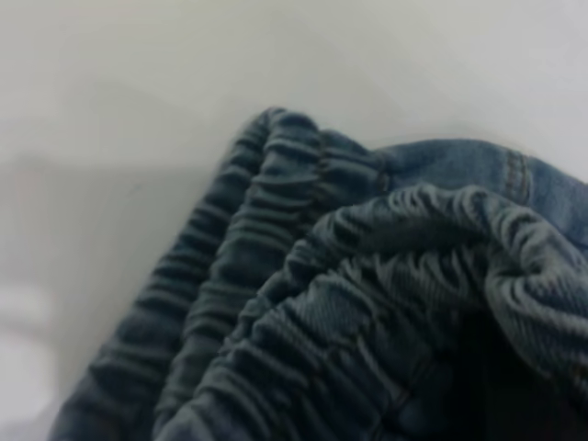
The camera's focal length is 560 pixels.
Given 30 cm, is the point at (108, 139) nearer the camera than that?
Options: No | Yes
Yes
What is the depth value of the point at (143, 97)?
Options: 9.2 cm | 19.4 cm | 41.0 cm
19.4 cm
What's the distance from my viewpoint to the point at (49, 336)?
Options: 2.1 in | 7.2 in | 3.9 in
7.2 in
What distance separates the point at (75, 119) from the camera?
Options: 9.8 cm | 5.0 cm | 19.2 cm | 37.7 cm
19.2 cm
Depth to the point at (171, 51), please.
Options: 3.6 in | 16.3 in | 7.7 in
7.7 in
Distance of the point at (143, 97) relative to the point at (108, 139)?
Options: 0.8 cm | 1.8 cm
1.8 cm
